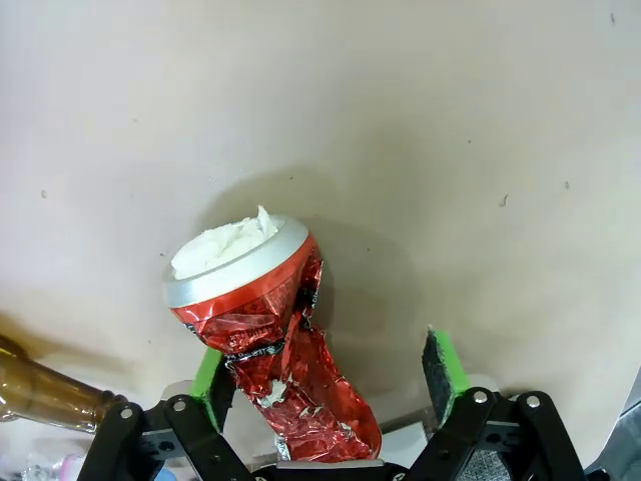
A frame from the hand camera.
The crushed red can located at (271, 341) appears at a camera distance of 4.1 in.
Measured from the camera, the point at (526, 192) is 5.2 in away.
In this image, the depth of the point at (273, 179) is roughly 5.1 in.
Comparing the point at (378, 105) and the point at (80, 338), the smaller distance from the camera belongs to the point at (378, 105).
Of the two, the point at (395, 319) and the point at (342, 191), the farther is the point at (395, 319).
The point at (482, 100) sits 4.6 in from the camera.
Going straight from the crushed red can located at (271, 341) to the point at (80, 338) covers 5.2 in.
